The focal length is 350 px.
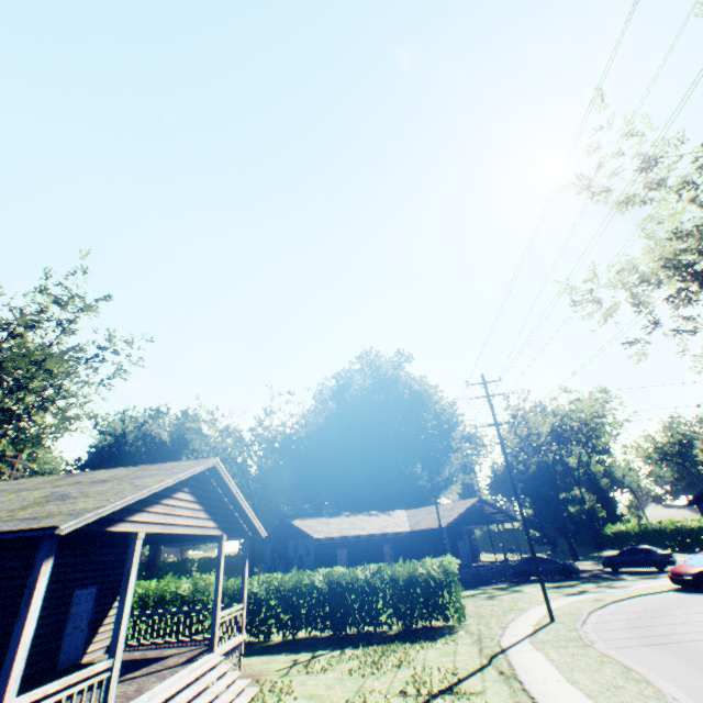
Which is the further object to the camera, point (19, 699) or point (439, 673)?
point (439, 673)

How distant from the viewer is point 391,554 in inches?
1262

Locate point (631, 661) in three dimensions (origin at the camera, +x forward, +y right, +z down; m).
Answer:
(10.52, 8.37, 9.29)

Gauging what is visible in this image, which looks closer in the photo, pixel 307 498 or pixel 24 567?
pixel 24 567

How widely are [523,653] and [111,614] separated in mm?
15206

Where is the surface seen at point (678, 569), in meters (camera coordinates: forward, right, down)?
(19.86, 18.46, 12.32)

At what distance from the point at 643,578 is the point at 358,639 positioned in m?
22.1

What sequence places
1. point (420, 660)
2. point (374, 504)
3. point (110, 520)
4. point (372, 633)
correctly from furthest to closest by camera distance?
point (374, 504) > point (372, 633) > point (420, 660) > point (110, 520)

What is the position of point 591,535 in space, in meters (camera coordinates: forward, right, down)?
(56.16, 38.34, 29.39)

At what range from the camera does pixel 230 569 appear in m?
78.1

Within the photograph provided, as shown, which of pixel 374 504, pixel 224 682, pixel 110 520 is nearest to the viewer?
pixel 110 520

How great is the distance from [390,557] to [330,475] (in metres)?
14.4

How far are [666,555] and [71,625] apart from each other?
121ft

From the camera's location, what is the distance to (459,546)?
36938 mm

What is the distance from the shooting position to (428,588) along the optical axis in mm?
17016

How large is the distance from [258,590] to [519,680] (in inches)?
488

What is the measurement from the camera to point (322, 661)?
13.2 meters

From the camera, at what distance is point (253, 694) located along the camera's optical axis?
33.8 feet

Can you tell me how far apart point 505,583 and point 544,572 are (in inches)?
124

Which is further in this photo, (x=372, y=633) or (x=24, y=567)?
(x=372, y=633)

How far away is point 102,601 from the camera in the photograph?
13320mm

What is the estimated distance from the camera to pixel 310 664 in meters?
13.1

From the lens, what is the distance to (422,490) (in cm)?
4891
